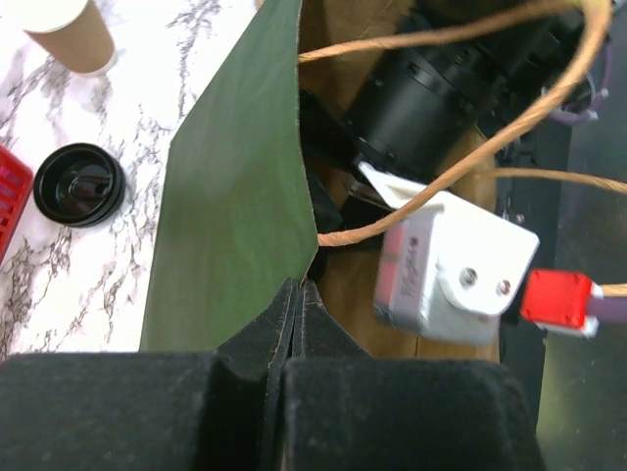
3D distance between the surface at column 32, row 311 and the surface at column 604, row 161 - 26.7 inches.
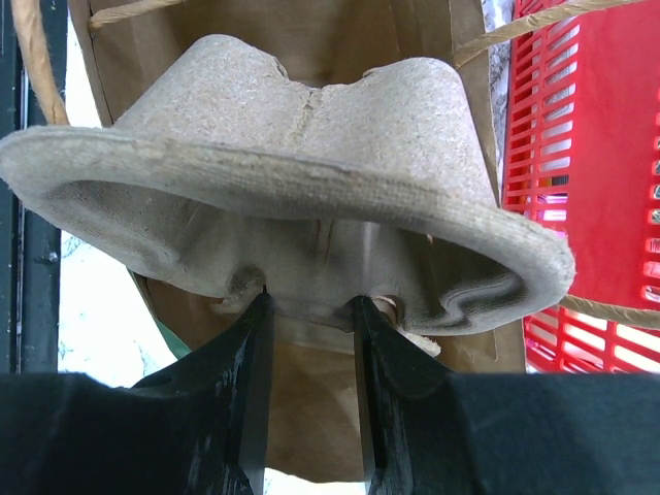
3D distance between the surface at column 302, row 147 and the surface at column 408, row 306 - 3.1 inches.
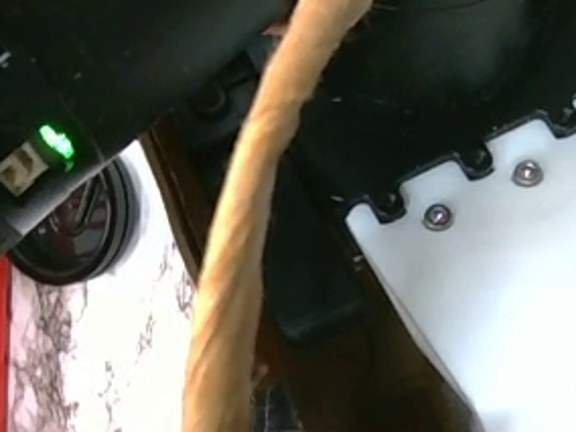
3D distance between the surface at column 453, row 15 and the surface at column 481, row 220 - 1.6 inches.
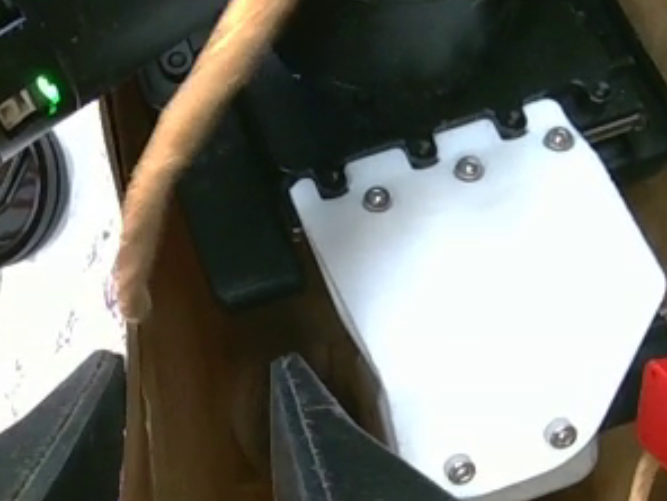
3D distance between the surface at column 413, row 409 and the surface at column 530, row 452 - 0.8 inches.
